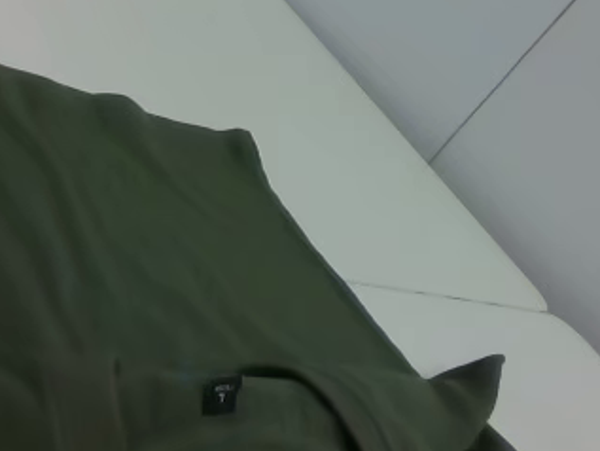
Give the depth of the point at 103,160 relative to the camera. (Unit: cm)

58.2 cm

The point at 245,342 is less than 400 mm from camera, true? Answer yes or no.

No

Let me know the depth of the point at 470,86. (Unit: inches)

41.4 in

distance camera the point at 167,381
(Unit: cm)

43.6 cm

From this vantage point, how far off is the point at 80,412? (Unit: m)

0.407 m

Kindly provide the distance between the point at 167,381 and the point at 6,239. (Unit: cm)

9.2 cm

